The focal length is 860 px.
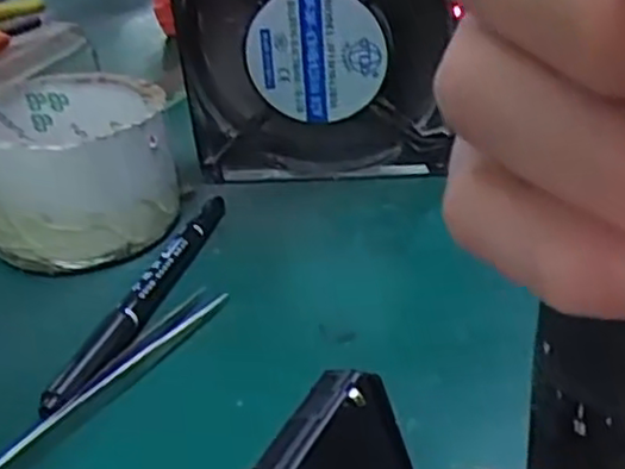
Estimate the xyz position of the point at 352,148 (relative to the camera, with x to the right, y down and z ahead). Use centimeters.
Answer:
(1.9, -4.1, 40.9)

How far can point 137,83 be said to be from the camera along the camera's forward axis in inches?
14.88

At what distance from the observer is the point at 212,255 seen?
1.147 feet

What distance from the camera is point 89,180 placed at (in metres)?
0.335

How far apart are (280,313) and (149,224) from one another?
0.075 m

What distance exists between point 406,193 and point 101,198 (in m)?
0.132

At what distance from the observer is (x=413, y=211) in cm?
37.1

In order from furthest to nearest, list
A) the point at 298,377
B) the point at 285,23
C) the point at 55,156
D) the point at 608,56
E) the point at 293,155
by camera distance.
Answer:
the point at 293,155, the point at 285,23, the point at 55,156, the point at 298,377, the point at 608,56

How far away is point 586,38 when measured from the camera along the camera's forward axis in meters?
0.102

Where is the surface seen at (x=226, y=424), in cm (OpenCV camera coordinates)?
(-2.7, 5.9, 27.0)

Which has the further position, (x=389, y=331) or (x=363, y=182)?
(x=363, y=182)

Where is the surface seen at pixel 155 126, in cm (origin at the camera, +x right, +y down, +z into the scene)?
(-6.3, -4.3, 34.6)

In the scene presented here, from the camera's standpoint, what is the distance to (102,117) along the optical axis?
397mm

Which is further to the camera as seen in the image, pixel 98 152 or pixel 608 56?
pixel 98 152

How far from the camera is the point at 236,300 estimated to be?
0.321m

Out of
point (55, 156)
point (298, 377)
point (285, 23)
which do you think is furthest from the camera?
point (285, 23)

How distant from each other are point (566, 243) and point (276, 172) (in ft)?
0.964

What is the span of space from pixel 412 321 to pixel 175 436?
0.095 meters

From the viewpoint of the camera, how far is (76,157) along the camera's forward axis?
32.8 cm

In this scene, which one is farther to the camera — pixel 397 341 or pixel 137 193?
pixel 137 193

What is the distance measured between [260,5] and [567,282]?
0.269 m

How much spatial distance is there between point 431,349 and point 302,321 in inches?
1.90

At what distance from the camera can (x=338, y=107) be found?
1.243 ft
